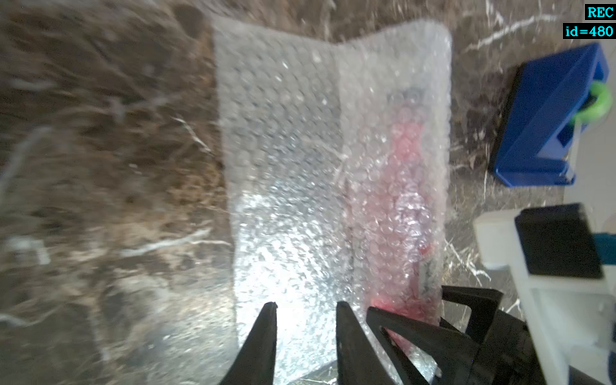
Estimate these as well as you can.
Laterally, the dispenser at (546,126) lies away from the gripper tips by eleven inches to the right.
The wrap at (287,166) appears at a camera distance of six inches.
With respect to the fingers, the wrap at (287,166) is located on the left.
